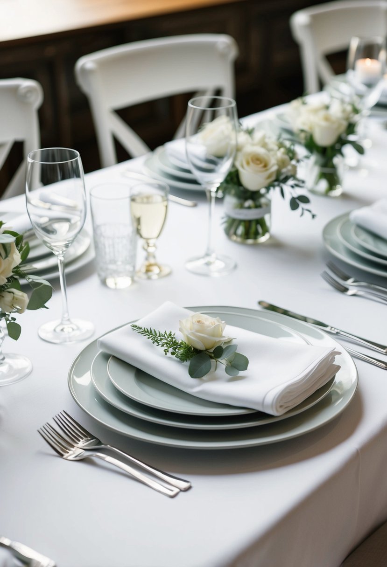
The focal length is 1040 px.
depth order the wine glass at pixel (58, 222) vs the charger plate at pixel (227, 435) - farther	wine glass
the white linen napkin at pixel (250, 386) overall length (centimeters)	24
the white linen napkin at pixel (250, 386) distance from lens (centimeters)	105
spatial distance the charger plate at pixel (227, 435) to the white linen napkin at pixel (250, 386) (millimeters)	56
